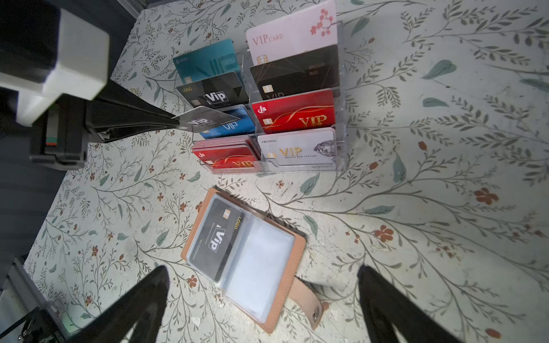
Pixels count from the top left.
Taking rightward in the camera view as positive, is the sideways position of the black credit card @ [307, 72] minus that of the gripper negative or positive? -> Positive.
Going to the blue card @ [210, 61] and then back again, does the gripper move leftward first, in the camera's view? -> Yes.
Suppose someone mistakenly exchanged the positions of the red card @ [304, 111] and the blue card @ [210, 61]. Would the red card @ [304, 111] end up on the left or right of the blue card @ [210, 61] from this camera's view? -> Left.
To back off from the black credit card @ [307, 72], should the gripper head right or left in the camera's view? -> Left.
